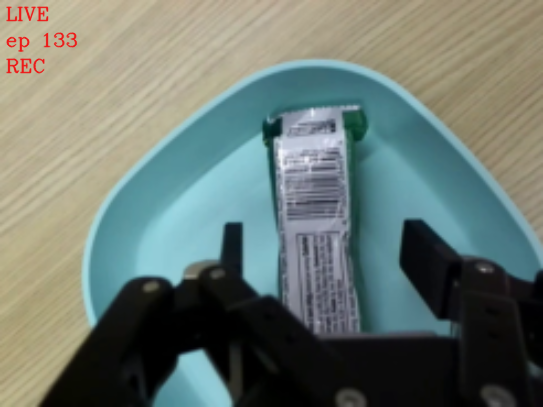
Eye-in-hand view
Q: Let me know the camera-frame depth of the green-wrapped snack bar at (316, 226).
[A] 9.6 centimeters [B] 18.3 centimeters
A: [B] 18.3 centimeters
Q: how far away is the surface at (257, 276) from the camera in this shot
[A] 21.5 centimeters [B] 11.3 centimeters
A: [A] 21.5 centimeters
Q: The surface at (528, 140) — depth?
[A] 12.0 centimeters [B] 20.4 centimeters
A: [B] 20.4 centimeters
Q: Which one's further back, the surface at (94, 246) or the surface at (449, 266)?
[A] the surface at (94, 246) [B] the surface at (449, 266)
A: [A] the surface at (94, 246)
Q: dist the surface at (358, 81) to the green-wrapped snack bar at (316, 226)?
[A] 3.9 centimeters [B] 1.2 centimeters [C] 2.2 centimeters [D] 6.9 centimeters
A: [D] 6.9 centimeters
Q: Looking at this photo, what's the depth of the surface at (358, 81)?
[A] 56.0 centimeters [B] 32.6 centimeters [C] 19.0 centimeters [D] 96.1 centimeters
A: [C] 19.0 centimeters
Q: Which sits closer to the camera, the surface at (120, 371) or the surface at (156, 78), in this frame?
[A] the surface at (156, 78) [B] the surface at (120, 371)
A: [B] the surface at (120, 371)
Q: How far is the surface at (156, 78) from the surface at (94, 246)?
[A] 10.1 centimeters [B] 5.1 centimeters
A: [A] 10.1 centimeters
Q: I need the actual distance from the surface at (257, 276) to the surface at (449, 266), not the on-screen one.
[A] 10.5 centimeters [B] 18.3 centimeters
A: [A] 10.5 centimeters
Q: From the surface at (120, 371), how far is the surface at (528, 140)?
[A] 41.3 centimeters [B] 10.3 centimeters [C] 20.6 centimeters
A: [C] 20.6 centimeters
